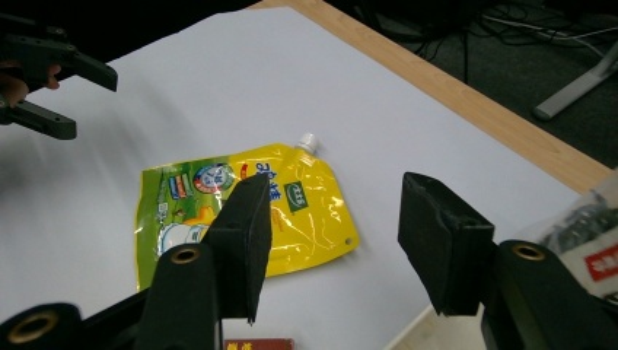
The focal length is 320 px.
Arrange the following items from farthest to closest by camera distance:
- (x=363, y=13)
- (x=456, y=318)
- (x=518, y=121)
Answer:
(x=363, y=13) > (x=518, y=121) > (x=456, y=318)

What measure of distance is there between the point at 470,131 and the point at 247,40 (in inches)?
13.99

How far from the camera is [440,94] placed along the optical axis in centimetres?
42.9

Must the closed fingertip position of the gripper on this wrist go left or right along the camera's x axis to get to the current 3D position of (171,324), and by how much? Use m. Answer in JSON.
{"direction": "left", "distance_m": 0.031}

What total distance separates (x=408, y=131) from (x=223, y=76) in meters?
0.269

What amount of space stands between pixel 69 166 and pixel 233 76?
236mm

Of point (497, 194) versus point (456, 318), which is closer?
point (456, 318)

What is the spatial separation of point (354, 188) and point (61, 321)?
29.8cm

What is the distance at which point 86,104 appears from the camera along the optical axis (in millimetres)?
435

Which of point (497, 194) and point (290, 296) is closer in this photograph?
point (290, 296)

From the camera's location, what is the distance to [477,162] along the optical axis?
1.131 feet

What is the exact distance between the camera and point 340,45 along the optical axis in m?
0.478

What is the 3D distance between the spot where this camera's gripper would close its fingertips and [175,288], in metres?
0.065

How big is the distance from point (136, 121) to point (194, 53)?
0.151 m

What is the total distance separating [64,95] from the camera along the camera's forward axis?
0.447 metres

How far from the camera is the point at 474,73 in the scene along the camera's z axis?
1405 millimetres

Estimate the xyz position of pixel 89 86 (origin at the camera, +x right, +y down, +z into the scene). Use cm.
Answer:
(-31.8, -13.0, 45.7)

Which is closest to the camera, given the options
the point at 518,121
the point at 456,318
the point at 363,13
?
the point at 456,318

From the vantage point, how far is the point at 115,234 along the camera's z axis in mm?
324

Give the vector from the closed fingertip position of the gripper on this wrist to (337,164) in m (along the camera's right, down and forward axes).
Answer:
(0.024, -0.022, 0.243)

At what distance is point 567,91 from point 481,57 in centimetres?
37.4

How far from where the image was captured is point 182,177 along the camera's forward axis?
1.098 ft

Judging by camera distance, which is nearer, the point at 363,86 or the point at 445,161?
the point at 445,161

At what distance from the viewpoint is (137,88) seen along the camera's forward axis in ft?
1.473

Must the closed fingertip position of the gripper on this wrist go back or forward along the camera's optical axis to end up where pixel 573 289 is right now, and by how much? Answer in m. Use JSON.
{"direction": "back", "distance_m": 0.056}

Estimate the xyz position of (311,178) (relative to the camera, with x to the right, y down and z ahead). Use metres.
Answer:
(0.003, 0.003, 0.333)

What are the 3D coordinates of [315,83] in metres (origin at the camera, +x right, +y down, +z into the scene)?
(0.011, -0.127, 0.434)
